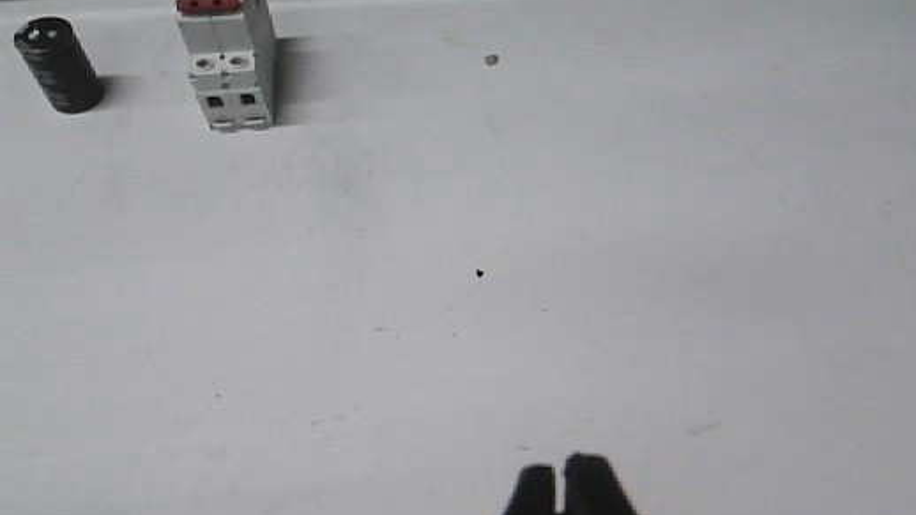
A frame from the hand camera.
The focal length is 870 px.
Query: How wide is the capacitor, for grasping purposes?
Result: Probably around 28 mm.
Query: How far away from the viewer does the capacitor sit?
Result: Looks like 478 mm.
